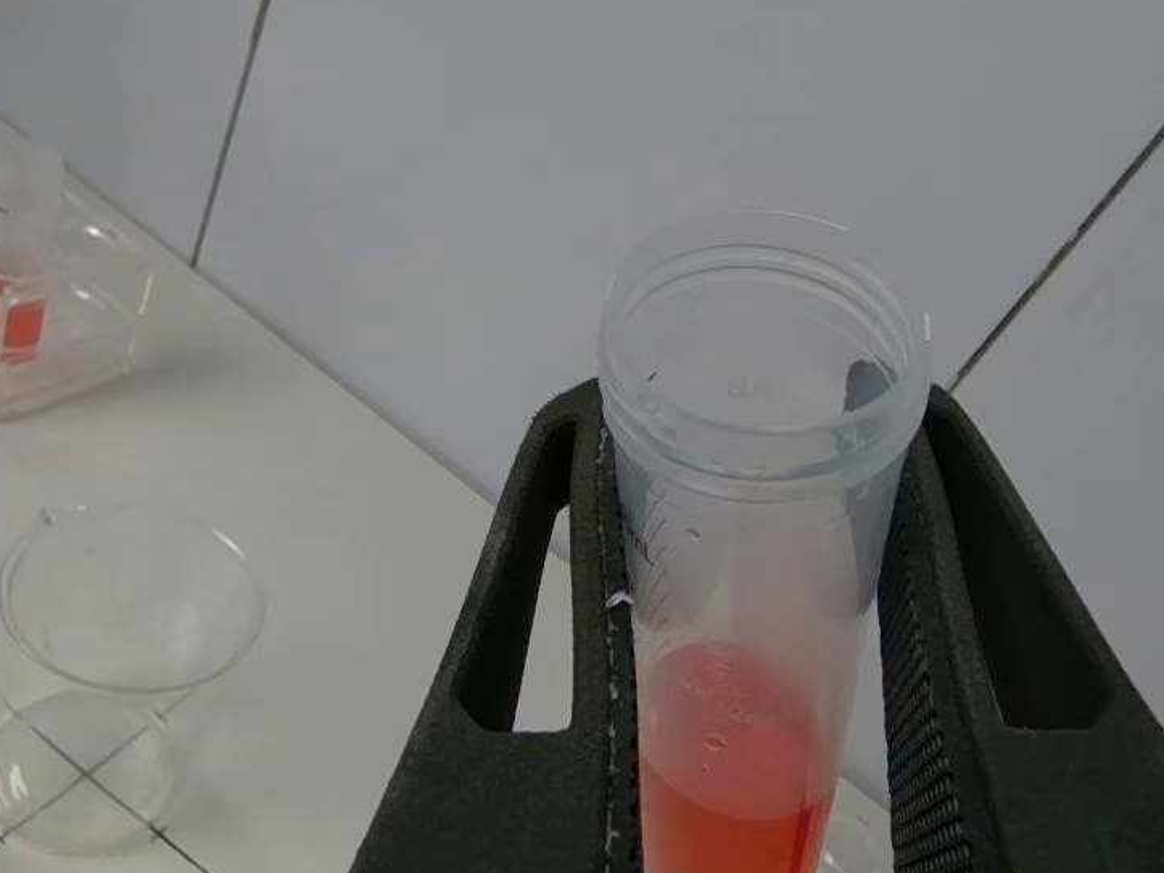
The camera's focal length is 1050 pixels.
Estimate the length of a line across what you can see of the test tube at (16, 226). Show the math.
True size ≈ 9.9 cm
Opposite edges: (1, 362), (26, 146)
Size in pixels = √((26 - 1)² + (362 - 146)²) = 217 px
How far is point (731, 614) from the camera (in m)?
0.11
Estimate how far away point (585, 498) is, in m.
0.11
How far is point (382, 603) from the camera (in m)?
0.52
